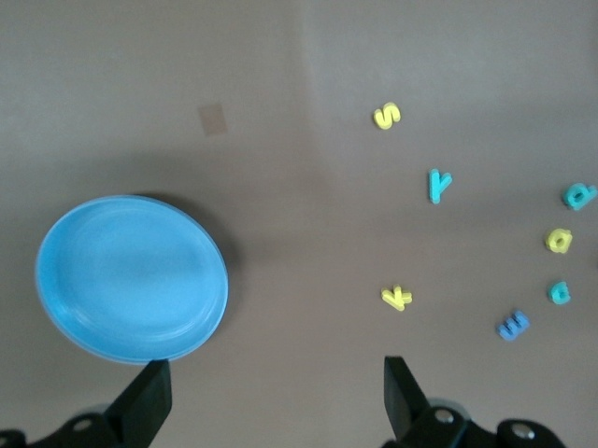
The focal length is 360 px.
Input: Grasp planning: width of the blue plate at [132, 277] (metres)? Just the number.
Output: 0.198
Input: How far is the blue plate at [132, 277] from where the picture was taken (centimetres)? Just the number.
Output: 40.8
